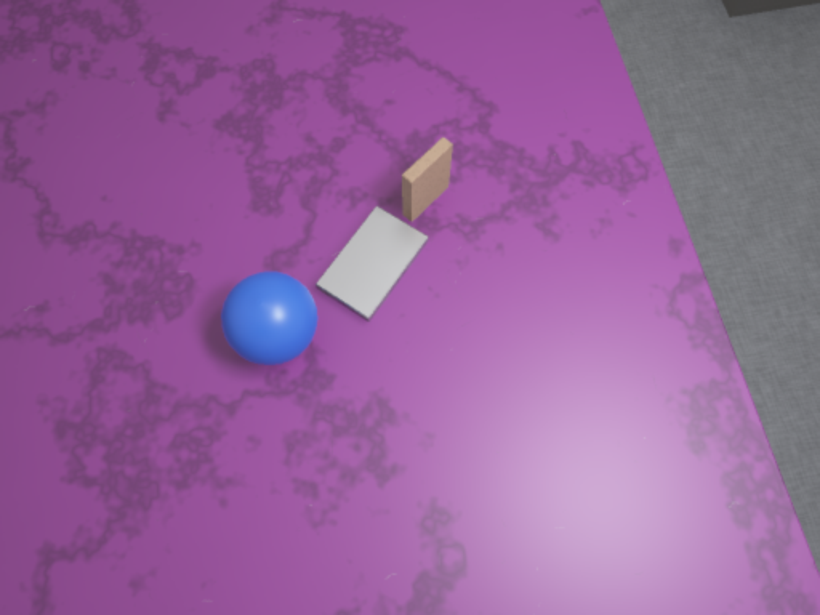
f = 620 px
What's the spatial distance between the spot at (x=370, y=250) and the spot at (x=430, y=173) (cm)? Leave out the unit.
6.4
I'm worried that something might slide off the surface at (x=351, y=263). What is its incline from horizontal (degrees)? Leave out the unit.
0
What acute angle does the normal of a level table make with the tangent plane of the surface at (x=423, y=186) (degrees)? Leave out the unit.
0
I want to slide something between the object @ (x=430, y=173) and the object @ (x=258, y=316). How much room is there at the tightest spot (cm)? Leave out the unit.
8.8
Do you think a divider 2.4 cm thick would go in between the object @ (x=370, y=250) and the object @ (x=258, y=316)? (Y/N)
N.
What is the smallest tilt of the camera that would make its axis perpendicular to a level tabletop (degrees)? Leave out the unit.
20
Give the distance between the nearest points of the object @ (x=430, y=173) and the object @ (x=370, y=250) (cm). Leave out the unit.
0.6
